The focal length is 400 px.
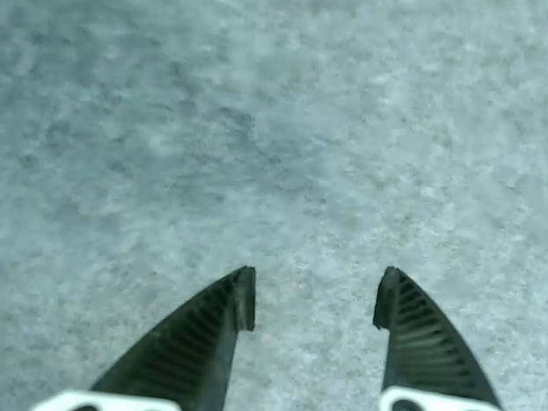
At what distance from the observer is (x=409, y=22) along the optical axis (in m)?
0.14

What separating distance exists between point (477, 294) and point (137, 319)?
0.442 feet

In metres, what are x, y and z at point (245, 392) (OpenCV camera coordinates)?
(-0.011, 0.076, 0.163)

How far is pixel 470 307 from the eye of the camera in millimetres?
157

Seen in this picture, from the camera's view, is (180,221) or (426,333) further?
(180,221)

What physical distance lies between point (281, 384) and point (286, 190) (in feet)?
0.26

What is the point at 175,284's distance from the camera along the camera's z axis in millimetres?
156

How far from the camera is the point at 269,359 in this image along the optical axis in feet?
0.53

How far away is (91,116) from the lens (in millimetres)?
145

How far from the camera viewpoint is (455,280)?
15.5 centimetres

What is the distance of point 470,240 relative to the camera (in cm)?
15.2

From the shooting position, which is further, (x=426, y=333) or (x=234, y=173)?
(x=234, y=173)

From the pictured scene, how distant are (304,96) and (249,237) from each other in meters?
0.06

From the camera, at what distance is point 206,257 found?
15.4cm

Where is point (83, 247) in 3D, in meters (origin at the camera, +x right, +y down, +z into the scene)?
(-0.072, 0.016, 0.153)

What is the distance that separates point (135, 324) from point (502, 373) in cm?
15.1

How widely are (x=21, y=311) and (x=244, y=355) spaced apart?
8.9 centimetres

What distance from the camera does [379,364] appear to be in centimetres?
16.2

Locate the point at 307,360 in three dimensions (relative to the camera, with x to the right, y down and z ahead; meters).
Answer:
(0.014, 0.063, 0.161)

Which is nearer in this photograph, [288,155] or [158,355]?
[158,355]
